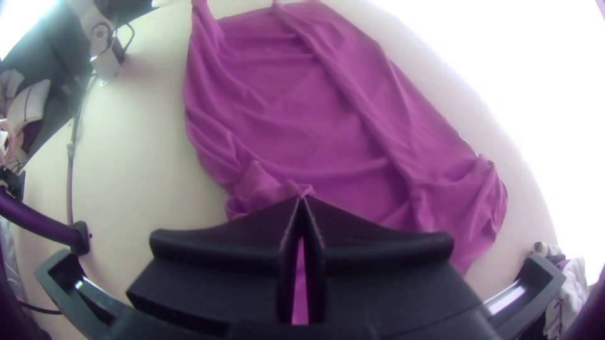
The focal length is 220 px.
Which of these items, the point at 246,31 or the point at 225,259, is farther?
the point at 246,31

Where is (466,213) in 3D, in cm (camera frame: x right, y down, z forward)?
(17.9, 7.6, 18.0)

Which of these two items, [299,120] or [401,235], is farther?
[299,120]

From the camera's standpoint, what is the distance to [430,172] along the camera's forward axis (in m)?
0.211

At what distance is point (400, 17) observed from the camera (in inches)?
18.16

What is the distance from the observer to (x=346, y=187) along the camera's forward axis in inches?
8.36

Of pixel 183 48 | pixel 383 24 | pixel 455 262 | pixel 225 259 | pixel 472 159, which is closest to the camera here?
pixel 225 259

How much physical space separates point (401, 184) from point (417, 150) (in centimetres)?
5.0

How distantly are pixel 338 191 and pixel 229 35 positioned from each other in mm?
329

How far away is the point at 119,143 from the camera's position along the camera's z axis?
22.4cm

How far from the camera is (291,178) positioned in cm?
20.3

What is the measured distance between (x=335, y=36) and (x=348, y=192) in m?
0.271

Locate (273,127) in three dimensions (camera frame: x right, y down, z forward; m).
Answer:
(-0.032, -0.019, 0.238)

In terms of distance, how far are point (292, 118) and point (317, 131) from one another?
0.033 metres

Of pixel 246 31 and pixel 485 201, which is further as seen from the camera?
pixel 246 31

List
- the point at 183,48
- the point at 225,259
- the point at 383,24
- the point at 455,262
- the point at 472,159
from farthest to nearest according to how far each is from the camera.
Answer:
1. the point at 383,24
2. the point at 183,48
3. the point at 472,159
4. the point at 455,262
5. the point at 225,259

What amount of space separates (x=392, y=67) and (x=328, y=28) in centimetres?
14.0

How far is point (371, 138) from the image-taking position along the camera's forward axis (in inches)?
9.44

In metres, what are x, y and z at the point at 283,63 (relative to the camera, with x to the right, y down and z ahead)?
(-0.028, -0.117, 0.298)

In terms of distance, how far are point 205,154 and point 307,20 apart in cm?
30.9

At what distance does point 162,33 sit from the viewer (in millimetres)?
364

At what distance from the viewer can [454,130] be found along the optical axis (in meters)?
0.255

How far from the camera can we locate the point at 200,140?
0.716 ft
